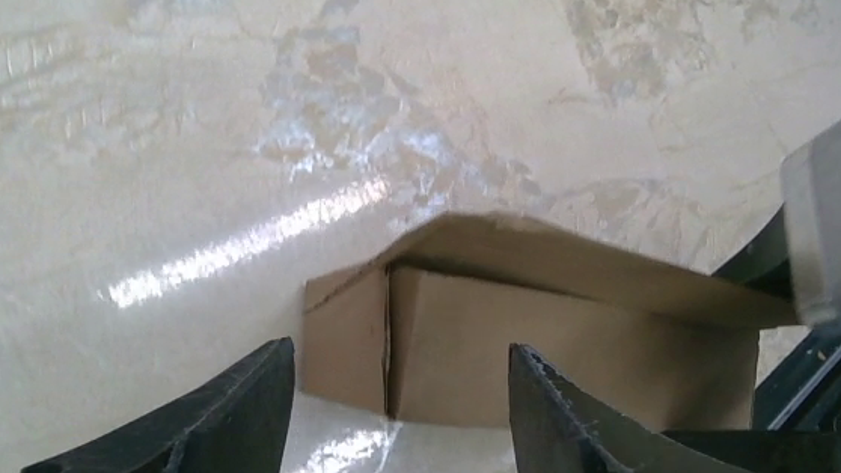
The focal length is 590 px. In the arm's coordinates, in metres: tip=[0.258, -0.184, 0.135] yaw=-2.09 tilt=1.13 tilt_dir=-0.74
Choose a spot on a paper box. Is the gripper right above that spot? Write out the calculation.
Paper box: pixel (410, 329)
Going straight down, the gripper lands at: (285, 373)
Gap right in the picture ≈ 0.016 m
Gap up in the picture ≈ 0.010 m
Picture right, in the arm's axes = (cos(yaw), sin(yaw)) = (cos(-2.09), sin(-2.09)) = (-0.496, -0.868)
Picture up, in the arm's axes = (-sin(yaw), cos(yaw)) = (0.868, -0.496)
Move = gap right * picture right + gap up * picture up = 0.016 * (-0.496, -0.868) + 0.010 * (0.868, -0.496) = (0.001, -0.019) m
New position = tip + move = (0.258, -0.184) + (0.001, -0.019) = (0.259, -0.203) m
Length of the move = sqrt(0.001^2 + (-0.019)^2) = 0.019 m
Lined up (within 0.02 m)? 0.019 < 0.02, so yes
